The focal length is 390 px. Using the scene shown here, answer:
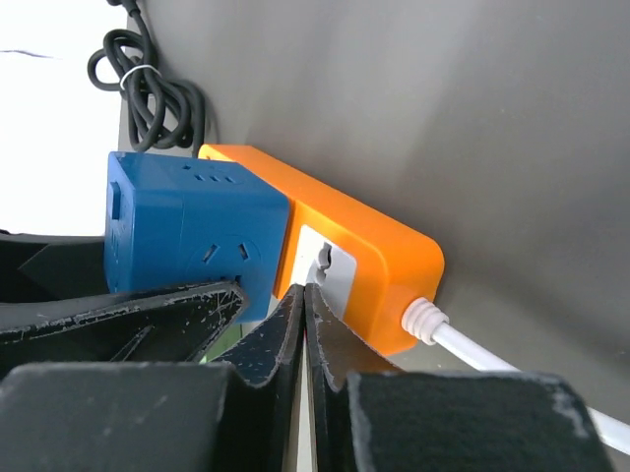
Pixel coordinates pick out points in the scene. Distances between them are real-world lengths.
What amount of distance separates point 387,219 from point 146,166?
0.312ft

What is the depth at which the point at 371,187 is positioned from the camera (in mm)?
172

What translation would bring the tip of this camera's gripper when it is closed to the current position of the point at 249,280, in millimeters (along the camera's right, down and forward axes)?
(-23, -3, 7)

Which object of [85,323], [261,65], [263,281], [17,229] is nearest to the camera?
[85,323]

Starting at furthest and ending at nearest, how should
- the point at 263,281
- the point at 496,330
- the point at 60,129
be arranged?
the point at 60,129 → the point at 263,281 → the point at 496,330

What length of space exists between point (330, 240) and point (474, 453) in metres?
0.111

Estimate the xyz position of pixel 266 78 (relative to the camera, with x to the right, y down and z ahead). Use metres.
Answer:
(-0.028, -0.094, 0.223)

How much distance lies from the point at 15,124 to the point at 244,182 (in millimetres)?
456

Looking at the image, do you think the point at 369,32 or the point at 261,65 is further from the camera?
the point at 261,65

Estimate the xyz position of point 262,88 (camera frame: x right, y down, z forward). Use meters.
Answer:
(-0.031, -0.089, 0.228)

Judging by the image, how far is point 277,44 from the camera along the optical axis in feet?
0.698

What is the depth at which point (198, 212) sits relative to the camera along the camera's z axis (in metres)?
0.132

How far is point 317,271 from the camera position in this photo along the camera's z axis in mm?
148

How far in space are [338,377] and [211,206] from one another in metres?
0.086

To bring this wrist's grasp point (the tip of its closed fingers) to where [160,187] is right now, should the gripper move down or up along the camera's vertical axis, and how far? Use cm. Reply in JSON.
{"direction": "up", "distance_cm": 3.7}

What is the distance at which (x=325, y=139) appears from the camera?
7.53 inches

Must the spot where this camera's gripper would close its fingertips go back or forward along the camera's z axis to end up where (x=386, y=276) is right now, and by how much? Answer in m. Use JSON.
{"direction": "back", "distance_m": 0.029}

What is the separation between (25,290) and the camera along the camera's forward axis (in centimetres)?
16.9

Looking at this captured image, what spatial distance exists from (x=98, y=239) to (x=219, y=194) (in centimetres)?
8.4

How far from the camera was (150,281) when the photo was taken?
134 mm

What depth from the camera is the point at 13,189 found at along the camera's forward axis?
0.496 m

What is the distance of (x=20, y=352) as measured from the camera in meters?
0.107

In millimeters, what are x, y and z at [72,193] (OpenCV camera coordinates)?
(-345, -66, 543)

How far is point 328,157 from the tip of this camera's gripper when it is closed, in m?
0.075

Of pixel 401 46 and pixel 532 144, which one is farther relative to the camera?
pixel 401 46

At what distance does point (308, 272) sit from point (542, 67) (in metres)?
0.104

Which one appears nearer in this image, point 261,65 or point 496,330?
point 496,330
